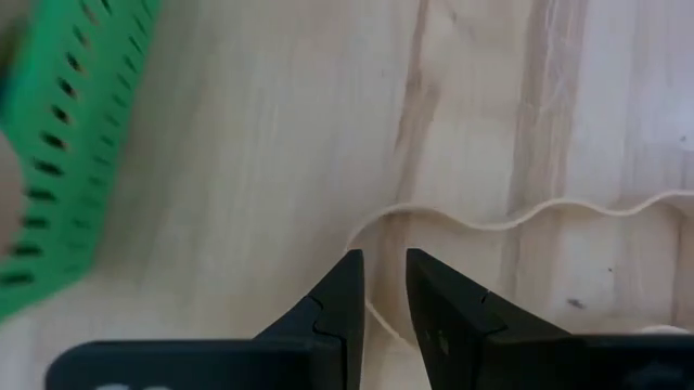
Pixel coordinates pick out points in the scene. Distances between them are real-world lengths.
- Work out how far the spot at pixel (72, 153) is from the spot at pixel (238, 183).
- distance from the spot at pixel (72, 153) to the spot at pixel (238, 183) is roughly 4.9 centimetres
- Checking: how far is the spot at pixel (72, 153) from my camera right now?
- Relative to the camera, the spot at pixel (72, 153) sits at a depth of 9.9 centimetres.
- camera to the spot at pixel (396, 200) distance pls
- The estimated depth of the spot at pixel (396, 200) from the camera is 13.2 centimetres.
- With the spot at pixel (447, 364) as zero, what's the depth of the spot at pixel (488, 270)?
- The spot at pixel (488, 270) is farther from the camera than the spot at pixel (447, 364) by 5.8 centimetres.
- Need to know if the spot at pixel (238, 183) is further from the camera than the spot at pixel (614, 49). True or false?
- false
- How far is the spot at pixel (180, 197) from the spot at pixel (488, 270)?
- The straight-line distance between the spot at pixel (180, 197) and the spot at pixel (488, 270) is 11.6 centimetres.
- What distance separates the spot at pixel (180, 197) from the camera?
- Along the camera's viewing axis, the spot at pixel (180, 197) is 12.5 centimetres out.
